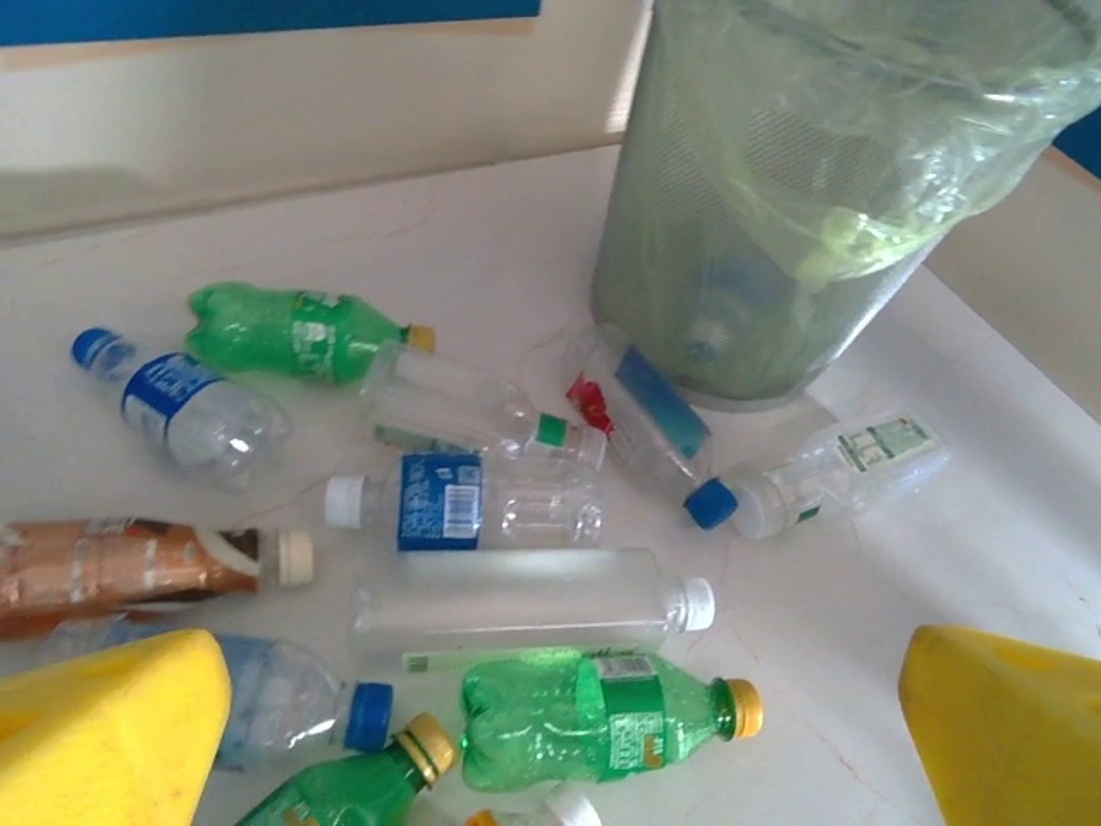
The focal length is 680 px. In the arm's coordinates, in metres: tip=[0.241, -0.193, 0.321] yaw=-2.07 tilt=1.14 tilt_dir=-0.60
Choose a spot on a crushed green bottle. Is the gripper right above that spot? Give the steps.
Crushed green bottle: at (365, 790)
Where the gripper would land: below the image
Gap right in the image ≈ -0.040 m
Gap up in the image ≈ 0.025 m
Image right, in the arm's axes = (cos(yaw), sin(yaw)) = (cos(-2.07), sin(-2.07)) = (-0.479, -0.878)
Image up, in the arm's axes = (-sin(yaw), cos(yaw)) = (0.878, -0.479)
Move = gap right · image right + gap up · image up = -0.040 · (-0.479, -0.878) + 0.025 · (0.878, -0.479) = (0.041, 0.023) m
Target = tip + move = (0.241, -0.193) + (0.041, 0.023) = (0.282, -0.170) m
Length of the move = √(0.041² + 0.023²) = 0.047 m
Lined up (within 0.02 m)? 0.047 ≥ 0.02, so no
